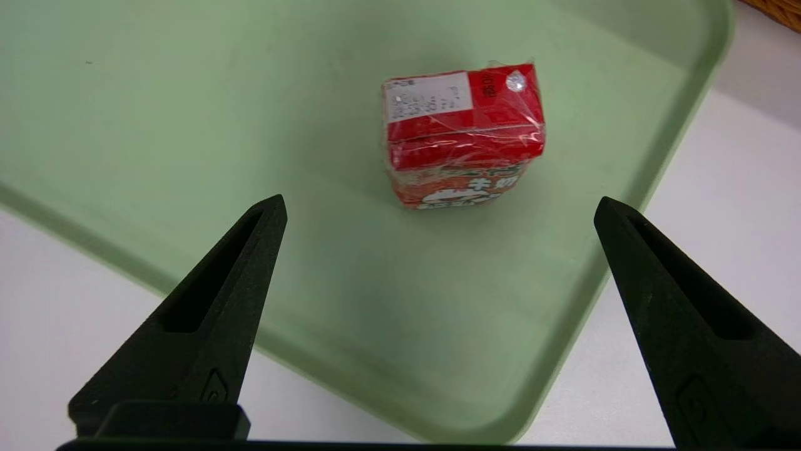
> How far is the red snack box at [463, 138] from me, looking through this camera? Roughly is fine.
0.12m
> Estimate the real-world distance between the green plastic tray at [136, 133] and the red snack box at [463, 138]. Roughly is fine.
0.19m
